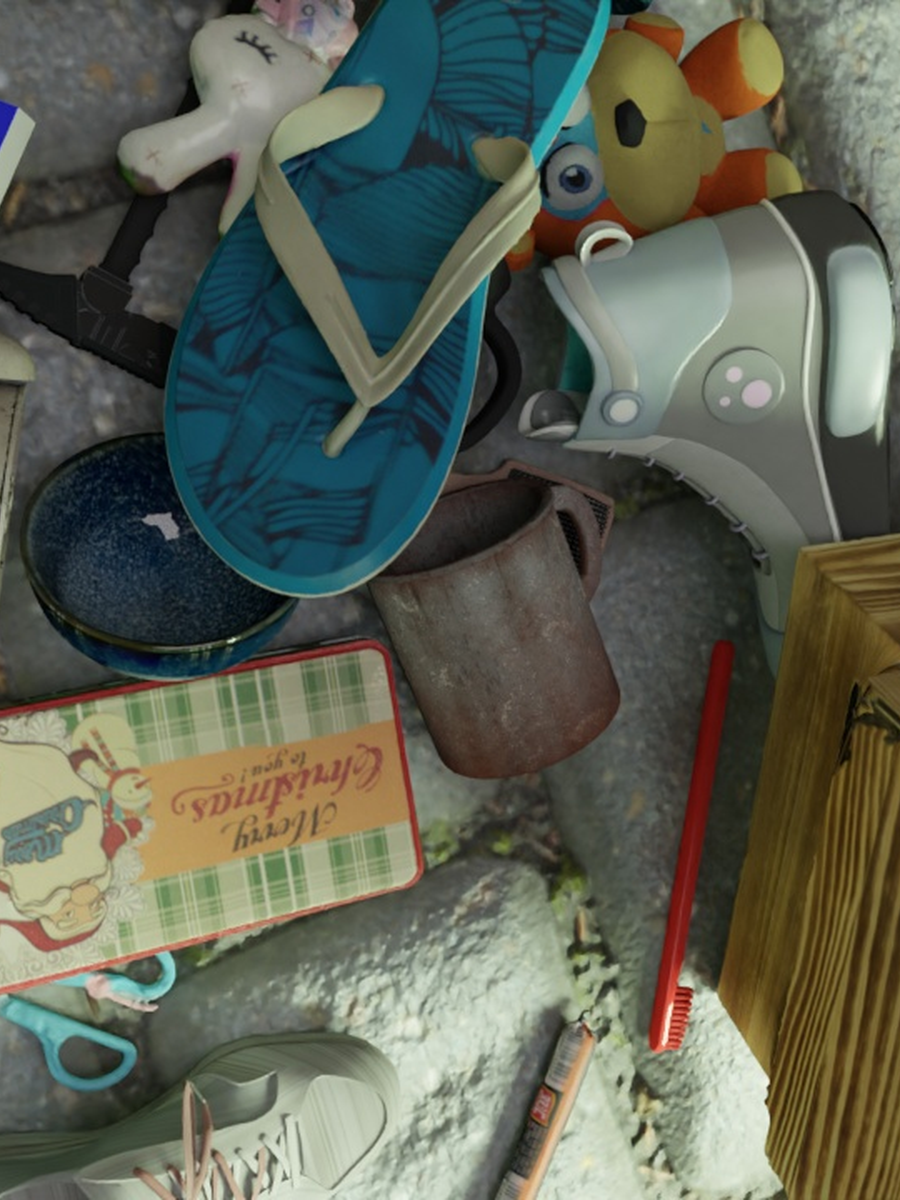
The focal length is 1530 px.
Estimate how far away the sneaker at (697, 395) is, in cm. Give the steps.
Edges: (771, 200), (771, 667)
True span across the view: about 21.3 cm
Span in the image = 667 - 200 = 467 px
Depth = focal length * true span / span in the image = 1530 * 21.3 / 467 = 69.8 cm
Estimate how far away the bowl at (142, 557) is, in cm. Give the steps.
Edges: (62, 461), (230, 666)
True span across the view: about 10.8 cm
Span in the image = sqrt((230 - 62)^2 + (666 - 461)^2) = 265 px
Depth = focal length * true span / span in the image = 1530 * 10.8 / 265 = 62.4 cm
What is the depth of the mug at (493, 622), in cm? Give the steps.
Edges: (507, 463), (505, 779)
True span across the view: about 14.1 cm
Span in the image = sqrt((507 - 505)^2 + (779 - 463)^2) = 316 px
Depth = focal length * true span / span in the image = 1530 * 14.1 / 316 = 68.3 cm
